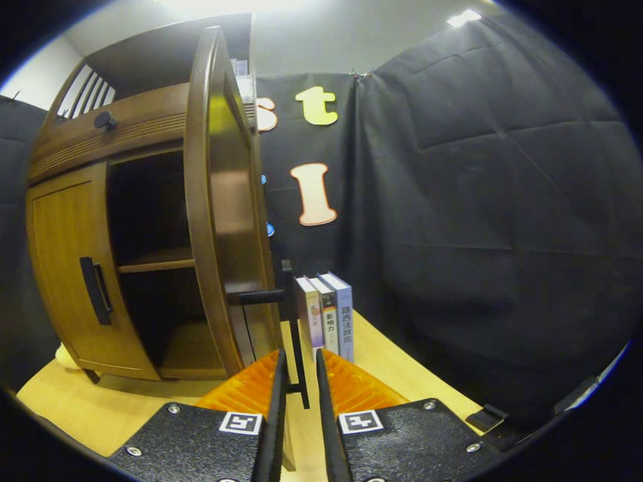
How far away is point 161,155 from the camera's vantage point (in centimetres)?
31.8

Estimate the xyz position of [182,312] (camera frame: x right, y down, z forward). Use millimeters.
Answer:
(-448, 265, 647)

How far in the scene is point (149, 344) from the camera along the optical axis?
0.373 meters

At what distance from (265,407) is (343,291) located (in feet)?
1.428

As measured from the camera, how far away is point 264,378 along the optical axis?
96mm

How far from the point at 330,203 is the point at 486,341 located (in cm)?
87.5

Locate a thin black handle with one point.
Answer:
[294,342]

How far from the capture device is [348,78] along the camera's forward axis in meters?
1.049

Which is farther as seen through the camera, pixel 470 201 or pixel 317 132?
pixel 317 132

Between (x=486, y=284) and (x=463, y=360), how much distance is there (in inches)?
11.32

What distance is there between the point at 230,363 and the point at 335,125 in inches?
46.54

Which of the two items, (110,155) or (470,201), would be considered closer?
(110,155)

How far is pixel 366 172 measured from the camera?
1.018m

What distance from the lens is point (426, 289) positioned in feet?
2.332

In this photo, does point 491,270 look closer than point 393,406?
No

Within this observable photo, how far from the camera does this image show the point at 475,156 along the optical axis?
53.3cm

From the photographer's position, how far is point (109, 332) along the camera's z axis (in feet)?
0.946

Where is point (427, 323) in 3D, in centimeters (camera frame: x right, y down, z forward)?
(36.5, 31.4, 70.4)
